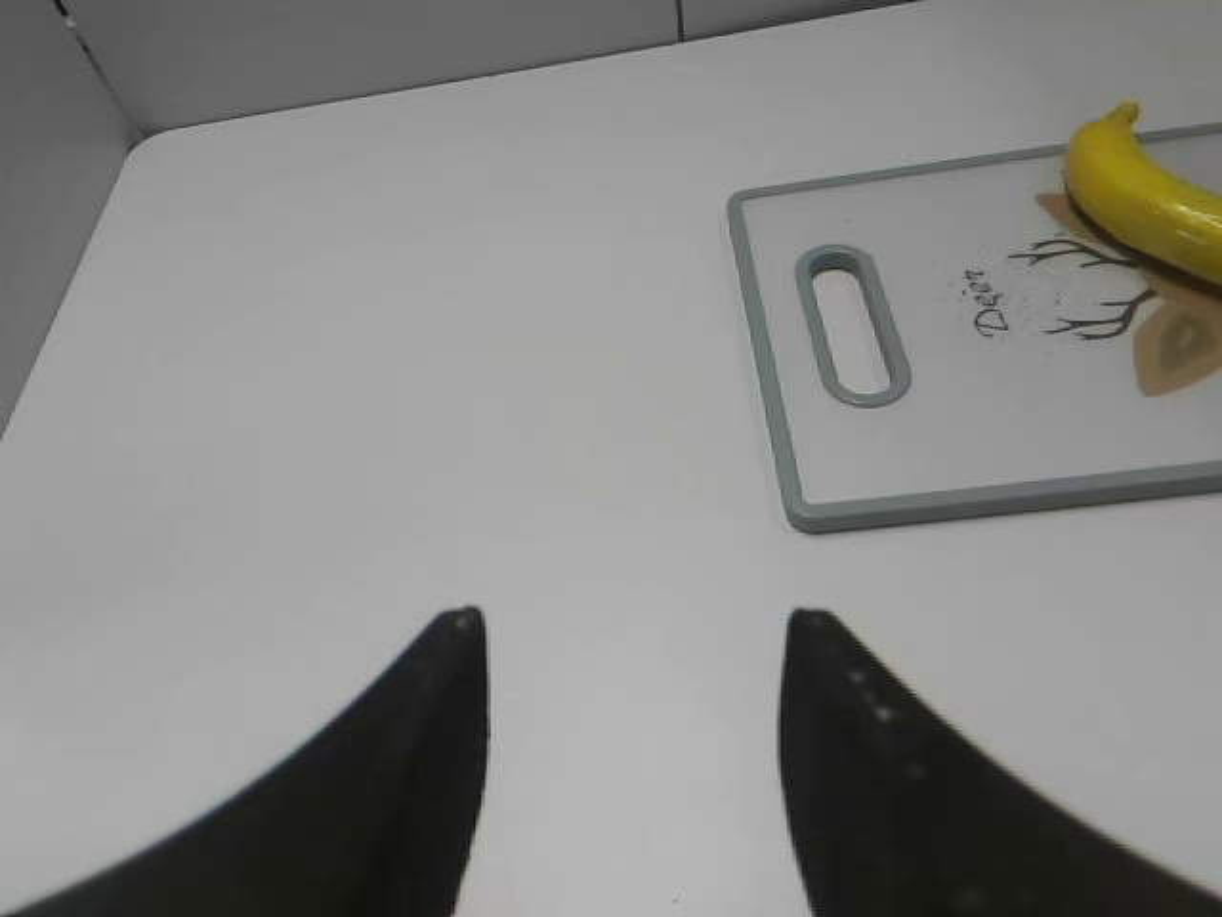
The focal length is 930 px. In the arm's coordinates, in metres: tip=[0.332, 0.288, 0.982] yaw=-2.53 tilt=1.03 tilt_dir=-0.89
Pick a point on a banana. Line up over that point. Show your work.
Banana: pixel (1156, 211)
Going straight down, the gripper lands: below the image
Error right in the image ≈ 0.221 m
Error up in the image ≈ 0.297 m
Image right, in the arm's axes = (cos(yaw), sin(yaw)) = (cos(-2.53), sin(-2.53)) = (-0.819, -0.574)
Image up, in the arm's axes = (-sin(yaw), cos(yaw)) = (0.574, -0.819)
Move = error right · image right + error up · image up = 0.221 · (-0.819, -0.574) + 0.297 · (0.574, -0.819) = (-0.011, -0.370) m
New position = tip + move = (0.332, 0.288) + (-0.011, -0.370) = (0.321, -0.082) m
Length of the move = √((-0.011)² + (-0.370)²) = 0.370 m
Lined up already (within 0.02 m)? 0.370 ≥ 0.02, so no
